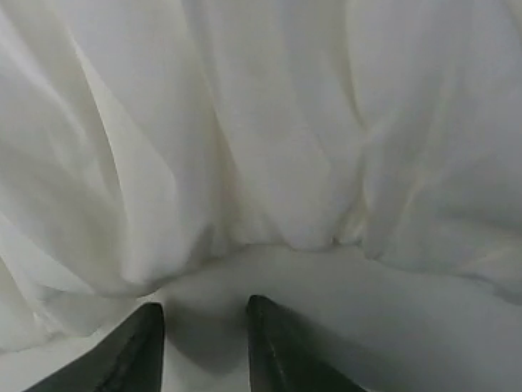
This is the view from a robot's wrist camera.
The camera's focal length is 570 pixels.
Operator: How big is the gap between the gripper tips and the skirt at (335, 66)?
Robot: Distance is 6.9 cm.
